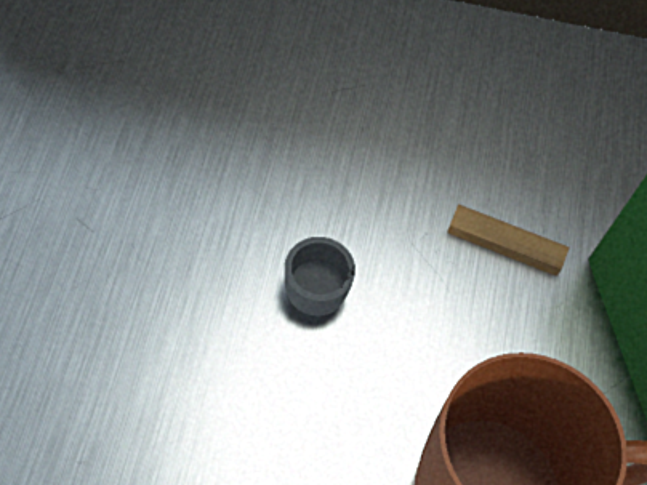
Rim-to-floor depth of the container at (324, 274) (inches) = 0.8
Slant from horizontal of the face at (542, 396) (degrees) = 89
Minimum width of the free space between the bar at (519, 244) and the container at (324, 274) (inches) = 2.6
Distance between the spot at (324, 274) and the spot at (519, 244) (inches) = 4.4
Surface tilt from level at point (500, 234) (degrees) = 1
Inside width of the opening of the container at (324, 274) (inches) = 1.2
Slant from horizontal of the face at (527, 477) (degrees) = 0
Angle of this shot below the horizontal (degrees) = 62
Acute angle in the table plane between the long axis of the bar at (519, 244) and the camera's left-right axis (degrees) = 23
